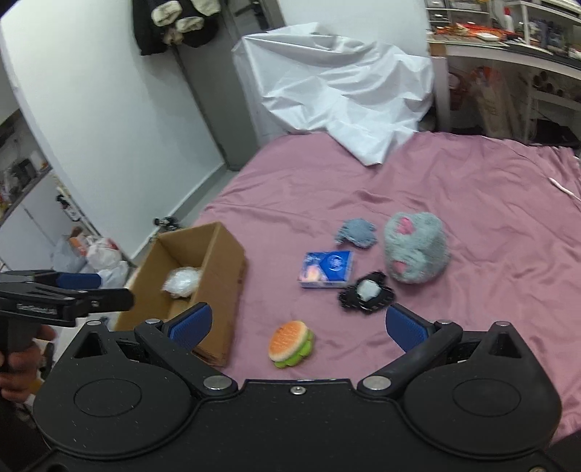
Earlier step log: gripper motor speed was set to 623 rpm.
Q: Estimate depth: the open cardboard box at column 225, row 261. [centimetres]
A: 38.3 centimetres
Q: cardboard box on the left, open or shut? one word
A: Open
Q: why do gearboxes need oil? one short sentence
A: Oil cuts friction and wear between the gear teeth and helps carry away heat.
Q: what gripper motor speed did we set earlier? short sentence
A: The gripper motor speed was set to 623 rpm.
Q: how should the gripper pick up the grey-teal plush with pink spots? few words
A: Gentle squeeze around its middle
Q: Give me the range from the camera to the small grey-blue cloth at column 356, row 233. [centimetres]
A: 39.0 centimetres
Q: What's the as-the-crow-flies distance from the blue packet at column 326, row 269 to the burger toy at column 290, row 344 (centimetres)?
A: 11.2 centimetres
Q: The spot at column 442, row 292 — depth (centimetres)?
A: 28.9 centimetres
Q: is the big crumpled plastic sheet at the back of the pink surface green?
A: No, it's white
